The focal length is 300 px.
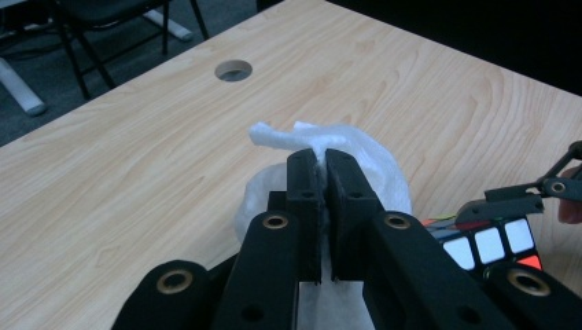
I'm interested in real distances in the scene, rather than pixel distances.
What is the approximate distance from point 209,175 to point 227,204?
0.039 metres

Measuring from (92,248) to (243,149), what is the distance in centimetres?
15.8

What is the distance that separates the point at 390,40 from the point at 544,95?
20.9cm

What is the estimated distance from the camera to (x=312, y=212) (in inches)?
3.09

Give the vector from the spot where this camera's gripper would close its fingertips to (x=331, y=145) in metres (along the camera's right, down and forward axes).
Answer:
(0.007, -0.016, 0.010)

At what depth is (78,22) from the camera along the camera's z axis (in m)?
0.840

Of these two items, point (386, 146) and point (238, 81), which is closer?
point (386, 146)

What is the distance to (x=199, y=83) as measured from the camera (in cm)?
37.9

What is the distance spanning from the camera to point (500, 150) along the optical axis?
0.315 meters

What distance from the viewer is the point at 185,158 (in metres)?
0.304

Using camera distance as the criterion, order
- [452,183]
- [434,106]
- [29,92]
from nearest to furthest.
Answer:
[452,183] → [434,106] → [29,92]

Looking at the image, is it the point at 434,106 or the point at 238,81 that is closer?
the point at 434,106

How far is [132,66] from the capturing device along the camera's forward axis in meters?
1.343

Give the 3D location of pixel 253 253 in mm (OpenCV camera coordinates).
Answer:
(-8, 18, 61)

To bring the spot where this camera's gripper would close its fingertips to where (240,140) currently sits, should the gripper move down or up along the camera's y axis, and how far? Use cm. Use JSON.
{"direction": "up", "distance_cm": 3.4}

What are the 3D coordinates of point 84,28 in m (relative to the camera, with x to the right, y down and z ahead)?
(-0.599, -0.398, 0.857)

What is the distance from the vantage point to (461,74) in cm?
39.6

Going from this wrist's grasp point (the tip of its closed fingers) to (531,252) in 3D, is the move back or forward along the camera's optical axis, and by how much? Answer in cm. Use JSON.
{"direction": "forward", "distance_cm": 3.3}

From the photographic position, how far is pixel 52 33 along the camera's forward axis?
1.562 metres

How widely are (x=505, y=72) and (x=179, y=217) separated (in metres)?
0.449

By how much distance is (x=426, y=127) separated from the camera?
13.17 inches

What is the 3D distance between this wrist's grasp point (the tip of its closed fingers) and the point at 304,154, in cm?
1.3

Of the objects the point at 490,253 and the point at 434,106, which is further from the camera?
the point at 434,106

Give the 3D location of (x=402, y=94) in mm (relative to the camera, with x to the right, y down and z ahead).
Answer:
(139, -89, 370)

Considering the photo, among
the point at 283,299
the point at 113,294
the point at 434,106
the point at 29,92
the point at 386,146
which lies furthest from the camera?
the point at 29,92

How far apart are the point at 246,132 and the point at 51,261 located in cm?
20.4

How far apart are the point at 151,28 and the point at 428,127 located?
5.366 ft
